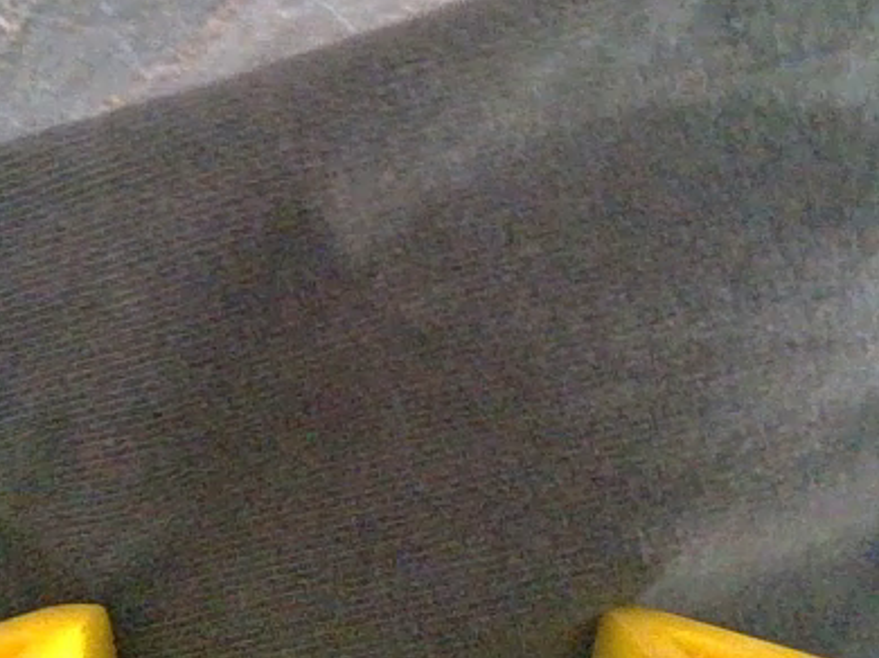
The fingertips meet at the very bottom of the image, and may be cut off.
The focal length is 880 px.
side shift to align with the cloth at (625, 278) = 2.7 centimeters to the right.
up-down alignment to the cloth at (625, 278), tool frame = 3.7 centimeters up.
